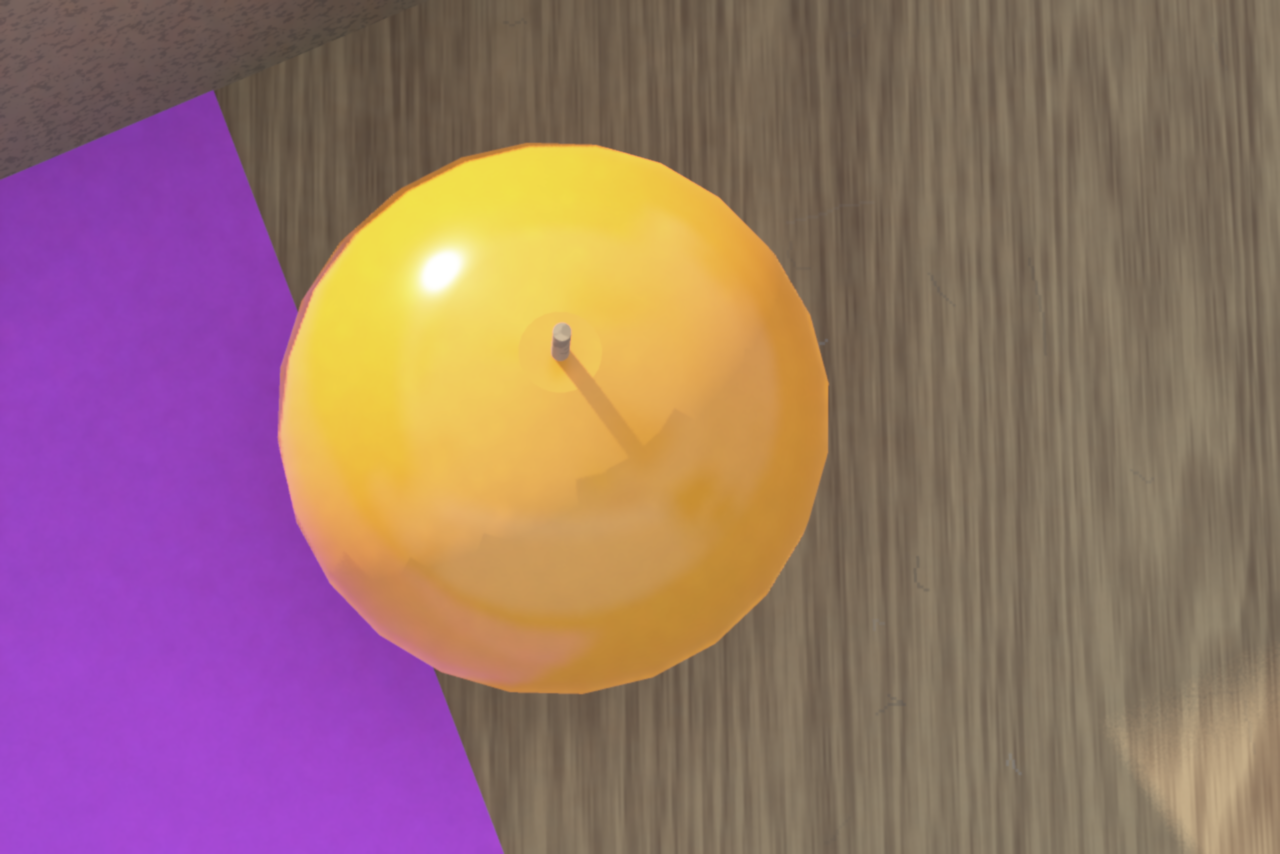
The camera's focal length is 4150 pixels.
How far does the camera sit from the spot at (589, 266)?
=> 55.8cm
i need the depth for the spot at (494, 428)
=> 55.2cm
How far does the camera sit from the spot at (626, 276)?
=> 55.9cm
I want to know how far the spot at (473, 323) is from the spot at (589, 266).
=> 1.8cm
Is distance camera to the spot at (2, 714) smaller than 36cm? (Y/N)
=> N
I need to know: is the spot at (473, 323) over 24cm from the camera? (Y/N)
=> Y
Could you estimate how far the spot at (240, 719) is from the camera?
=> 61.2cm
